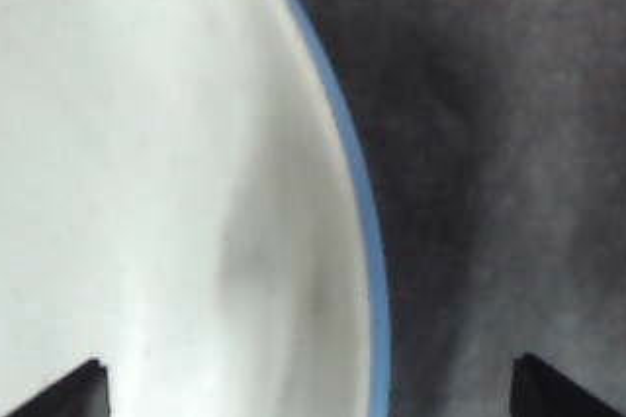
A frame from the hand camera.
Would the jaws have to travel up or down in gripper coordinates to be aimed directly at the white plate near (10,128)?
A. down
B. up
B

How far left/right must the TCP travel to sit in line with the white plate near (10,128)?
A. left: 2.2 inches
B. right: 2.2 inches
A

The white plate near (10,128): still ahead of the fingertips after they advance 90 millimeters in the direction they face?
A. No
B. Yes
A

